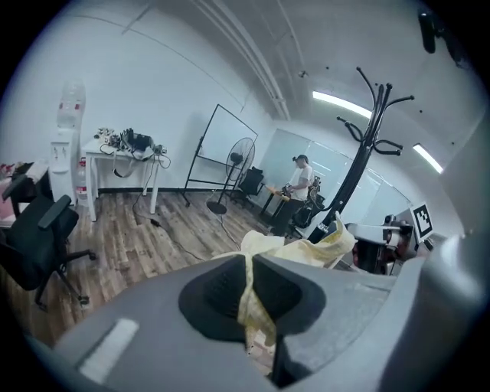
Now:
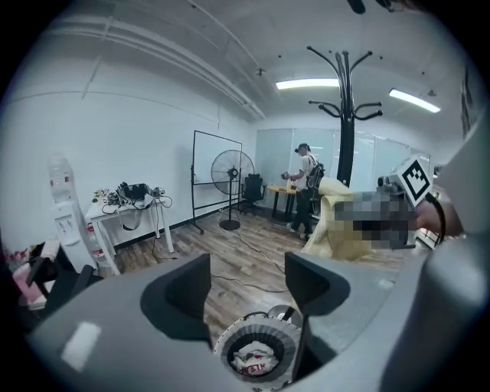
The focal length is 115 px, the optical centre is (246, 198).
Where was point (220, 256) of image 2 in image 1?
[196, 234]
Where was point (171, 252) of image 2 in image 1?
[151, 213]
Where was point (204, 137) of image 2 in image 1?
[225, 114]
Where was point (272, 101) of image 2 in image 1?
[303, 106]
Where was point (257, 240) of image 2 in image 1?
[237, 231]
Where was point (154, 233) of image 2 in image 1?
[141, 189]
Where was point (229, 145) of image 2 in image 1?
[245, 131]
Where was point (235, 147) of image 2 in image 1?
[250, 136]
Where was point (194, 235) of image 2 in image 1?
[179, 205]
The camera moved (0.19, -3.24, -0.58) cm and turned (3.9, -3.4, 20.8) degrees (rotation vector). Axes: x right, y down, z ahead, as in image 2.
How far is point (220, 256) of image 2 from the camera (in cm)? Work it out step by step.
In image 1: (196, 234)
Lens distortion: small
Without the rotation = (196, 234) rotated by (-3.9, 3.4, -20.8) degrees = (220, 256)
Parallax in x = 220 - 220 = 0 px, too small to triangulate
Depth by eye ~ 137.6 cm
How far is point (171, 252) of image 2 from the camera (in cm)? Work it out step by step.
In image 1: (151, 213)
Lens distortion: too large to triangulate
Depth by eye ~ 130.3 cm
